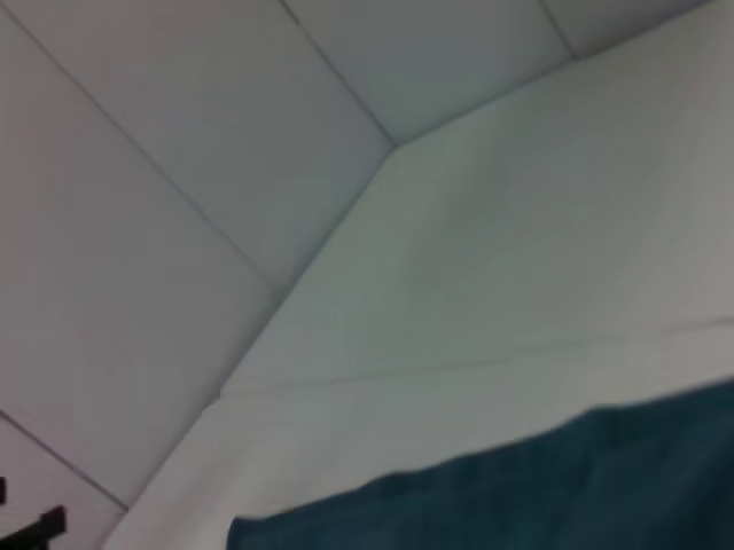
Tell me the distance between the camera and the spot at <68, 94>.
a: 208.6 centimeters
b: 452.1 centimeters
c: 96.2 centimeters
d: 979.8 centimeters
c

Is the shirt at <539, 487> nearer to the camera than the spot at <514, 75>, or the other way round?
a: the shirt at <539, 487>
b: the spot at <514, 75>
a

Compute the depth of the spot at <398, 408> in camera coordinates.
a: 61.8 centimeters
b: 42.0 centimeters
a

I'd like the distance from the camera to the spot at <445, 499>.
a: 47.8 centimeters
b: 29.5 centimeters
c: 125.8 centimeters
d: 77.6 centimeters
a

